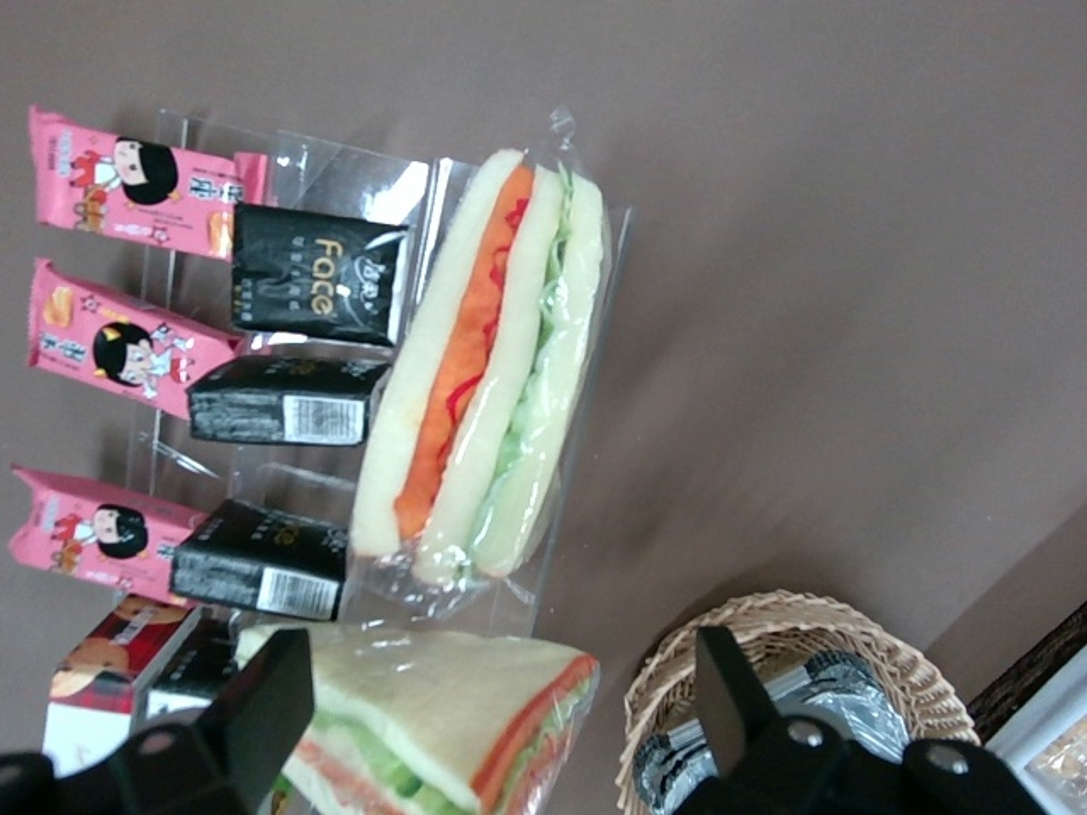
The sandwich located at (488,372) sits 18.8 centimeters from the camera.
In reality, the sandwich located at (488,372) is 5.2 centimeters wide.
